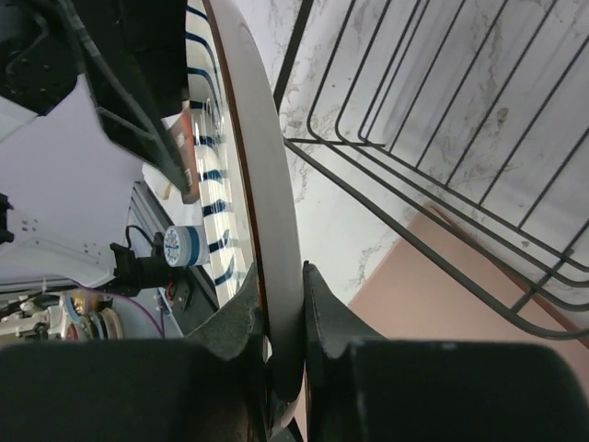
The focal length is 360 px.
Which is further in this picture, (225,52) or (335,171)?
(335,171)

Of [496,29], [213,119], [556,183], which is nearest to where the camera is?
[213,119]

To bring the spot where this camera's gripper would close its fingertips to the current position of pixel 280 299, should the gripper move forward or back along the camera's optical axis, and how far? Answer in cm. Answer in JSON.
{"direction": "back", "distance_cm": 5.2}

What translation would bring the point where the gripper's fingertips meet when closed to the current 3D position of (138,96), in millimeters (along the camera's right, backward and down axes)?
(-83, -48, -90)

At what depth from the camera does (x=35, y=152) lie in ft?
2.502

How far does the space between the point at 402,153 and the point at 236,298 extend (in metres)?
0.272

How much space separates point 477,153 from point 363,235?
0.430ft

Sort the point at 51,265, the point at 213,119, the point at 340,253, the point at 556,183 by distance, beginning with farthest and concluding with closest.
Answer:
the point at 51,265, the point at 340,253, the point at 556,183, the point at 213,119

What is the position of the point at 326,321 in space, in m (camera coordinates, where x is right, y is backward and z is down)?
(0.008, -0.087, 0.024)

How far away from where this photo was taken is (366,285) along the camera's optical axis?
0.361 m

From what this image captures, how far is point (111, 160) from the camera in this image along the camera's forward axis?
86.4 centimetres

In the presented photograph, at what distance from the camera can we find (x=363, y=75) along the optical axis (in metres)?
0.369

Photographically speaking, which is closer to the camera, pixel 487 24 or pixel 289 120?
pixel 487 24

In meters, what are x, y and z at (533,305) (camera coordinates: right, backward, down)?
(0.165, -0.244, 0.057)

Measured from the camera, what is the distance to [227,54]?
98 mm

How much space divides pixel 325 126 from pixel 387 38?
4.29 inches

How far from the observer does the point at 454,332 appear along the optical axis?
288mm

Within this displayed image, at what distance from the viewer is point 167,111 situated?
260mm

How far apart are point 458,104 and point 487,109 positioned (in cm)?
2.4

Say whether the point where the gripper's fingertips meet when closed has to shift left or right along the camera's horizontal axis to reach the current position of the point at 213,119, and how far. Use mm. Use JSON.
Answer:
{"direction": "left", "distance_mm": 45}

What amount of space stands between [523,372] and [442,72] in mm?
324

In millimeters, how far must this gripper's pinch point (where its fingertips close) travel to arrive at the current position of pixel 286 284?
51

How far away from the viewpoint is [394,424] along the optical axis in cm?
3.1

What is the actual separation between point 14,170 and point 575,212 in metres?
0.944

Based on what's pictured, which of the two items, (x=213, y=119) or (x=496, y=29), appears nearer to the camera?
(x=213, y=119)

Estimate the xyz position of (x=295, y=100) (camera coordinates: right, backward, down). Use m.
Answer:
(0.004, -0.448, -0.151)

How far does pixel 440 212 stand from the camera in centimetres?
30.4
